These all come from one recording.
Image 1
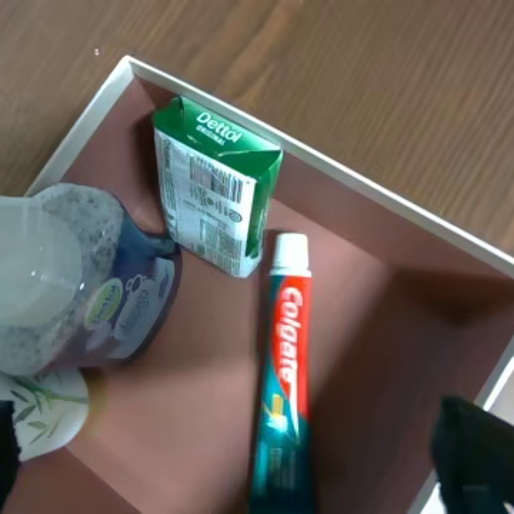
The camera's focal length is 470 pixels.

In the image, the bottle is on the left.
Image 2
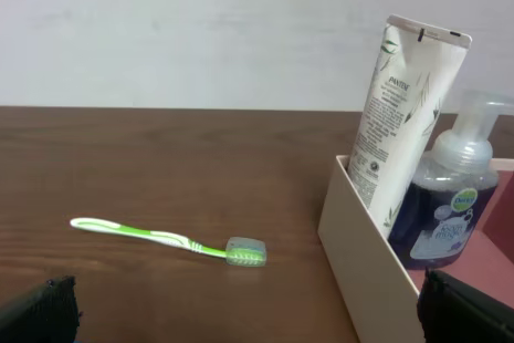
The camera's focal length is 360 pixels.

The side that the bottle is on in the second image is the right.
